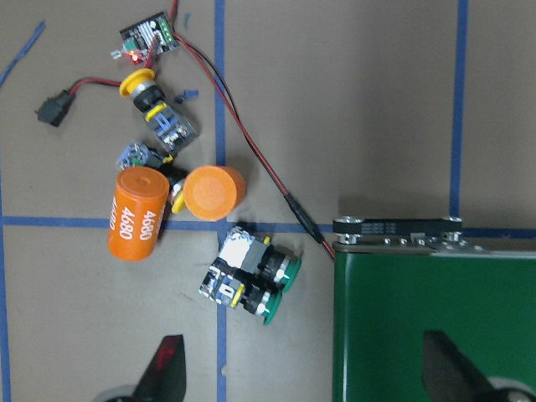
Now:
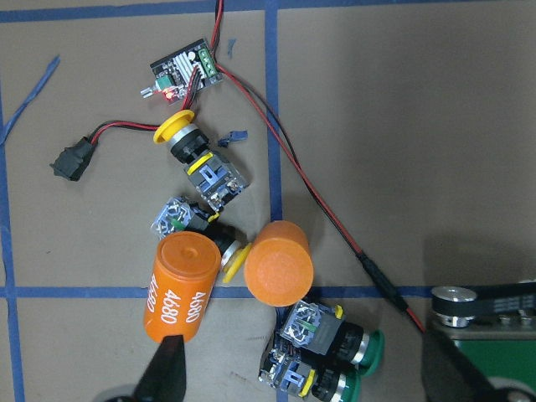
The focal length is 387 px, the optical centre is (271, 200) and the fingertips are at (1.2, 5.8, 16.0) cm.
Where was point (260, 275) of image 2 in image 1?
[196, 195]
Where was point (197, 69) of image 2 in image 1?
[157, 35]
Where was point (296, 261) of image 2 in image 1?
[223, 185]
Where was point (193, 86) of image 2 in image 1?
[153, 50]
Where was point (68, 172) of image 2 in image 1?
[49, 118]
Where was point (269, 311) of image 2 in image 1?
[212, 241]
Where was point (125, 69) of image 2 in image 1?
[99, 35]
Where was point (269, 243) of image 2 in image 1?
[203, 171]
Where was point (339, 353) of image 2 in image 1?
[264, 271]
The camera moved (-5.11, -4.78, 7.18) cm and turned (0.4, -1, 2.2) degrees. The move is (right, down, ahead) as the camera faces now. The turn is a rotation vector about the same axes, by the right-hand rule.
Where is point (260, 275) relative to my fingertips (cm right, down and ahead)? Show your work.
In image 1: (196, 195)
Lens distortion: small
Corrected for the turn = (196, 195) rotated by (-0.4, 1, -2.2) degrees = (203, 200)
Parallax in y = 200 − 275 = -75 px
Pixels from centre = 200 − 200 = 0 px
Depth = (focal length × move down − pixels from centre × move ahead) / parallax = (387 × (-4.78) − 0 × 7.18) / (-75) = (-1849.86 − 0) / (-75) = -1849.86 / (-75) = 24.7 cm
Right of the camera = (x − centre x) × depth / focal length = (260 − 271) × 24.7 / 387 = -0.7 cm
Down from the camera = (y − centre y) × depth / focal length = (275 − 200) × 24.7 / 387 = 4.8 cm
From the fingertips = (right, down, depth) − fingertips = (-0.7, 4.8, 24.7) − (1.2, 5.8, 16.0) = (-1.9, -1.0, 8.7) cm
Between the fingers? no
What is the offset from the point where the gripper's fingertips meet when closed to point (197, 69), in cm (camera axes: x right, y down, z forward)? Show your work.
In image 1: (157, 35)
Lens distortion: small
Corrected for the turn = (157, 35) rotated by (-0.4, 1, -2.2) degrees = (158, 43)
Parallax in x = 158 − 197 = -39 px
Pixels from centre = 158 − 271 = -113 px
Depth = (focal length × move right − pixels from centre × move ahead) / parallax = (387 × (-5.11) − (-113) × 7.18) / (-39) = (-1977.57 − (-811.34)) / (-39) = -1166.23 / (-39) = 29.9 cm
Right of the camera = (x − centre x) × depth / focal length = (197 − 271) × 29.9 / 387 = -5.7 cm
Down from the camera = (y − centre y) × depth / focal length = (69 − 200) × 29.9 / 387 = -10.1 cm
From the fingertips = (right, down, depth) − fingertips = (-5.7, -10.1, 29.9) − (1.2, 5.8, 16.0) = (-6.9, -15.9, 13.9) cm
Between the fingers? no
